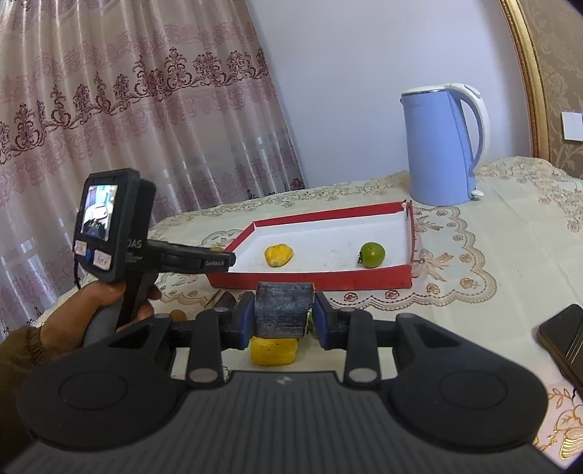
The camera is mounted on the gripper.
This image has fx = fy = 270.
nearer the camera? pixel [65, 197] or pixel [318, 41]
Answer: pixel [65, 197]
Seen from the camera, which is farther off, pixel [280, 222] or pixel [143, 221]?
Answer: pixel [280, 222]
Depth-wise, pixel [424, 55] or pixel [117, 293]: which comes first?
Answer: pixel [117, 293]
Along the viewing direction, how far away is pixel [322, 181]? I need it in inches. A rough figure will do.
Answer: 60 inches
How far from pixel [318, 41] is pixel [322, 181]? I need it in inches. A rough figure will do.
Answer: 31 inches
